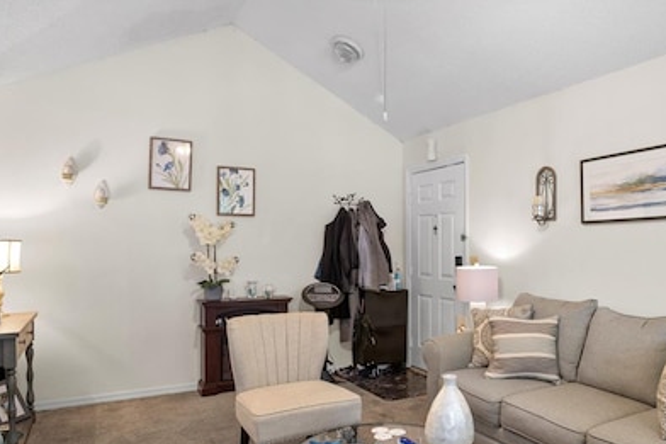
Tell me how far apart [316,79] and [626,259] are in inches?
129

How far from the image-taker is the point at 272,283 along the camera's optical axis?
16.2ft

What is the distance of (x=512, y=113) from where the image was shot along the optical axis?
398 centimetres

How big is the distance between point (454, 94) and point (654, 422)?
2.87m

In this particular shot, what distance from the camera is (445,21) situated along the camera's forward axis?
345cm

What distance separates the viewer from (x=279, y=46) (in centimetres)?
487

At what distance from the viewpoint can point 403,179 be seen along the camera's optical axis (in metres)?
5.46

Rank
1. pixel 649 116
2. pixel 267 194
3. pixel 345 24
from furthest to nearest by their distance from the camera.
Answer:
pixel 267 194, pixel 345 24, pixel 649 116

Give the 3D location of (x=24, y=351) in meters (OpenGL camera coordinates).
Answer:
(-2.04, -0.88, -3.80)

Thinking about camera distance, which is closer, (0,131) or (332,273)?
(0,131)

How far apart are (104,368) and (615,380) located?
379 centimetres

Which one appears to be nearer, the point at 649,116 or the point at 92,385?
the point at 649,116

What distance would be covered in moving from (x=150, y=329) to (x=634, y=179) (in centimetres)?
385

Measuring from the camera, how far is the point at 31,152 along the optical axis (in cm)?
431

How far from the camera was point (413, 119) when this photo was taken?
4.94 meters

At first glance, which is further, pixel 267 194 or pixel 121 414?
pixel 267 194

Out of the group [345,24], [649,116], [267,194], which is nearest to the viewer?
[649,116]

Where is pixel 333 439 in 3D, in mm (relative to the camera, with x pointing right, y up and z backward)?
(10, -958, -2271)

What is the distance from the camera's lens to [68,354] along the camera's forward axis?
4.32 meters

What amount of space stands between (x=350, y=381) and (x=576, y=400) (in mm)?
2546

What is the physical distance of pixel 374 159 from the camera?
17.7 feet

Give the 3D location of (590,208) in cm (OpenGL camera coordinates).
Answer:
(170, 9, -326)

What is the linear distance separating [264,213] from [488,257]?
81.9 inches
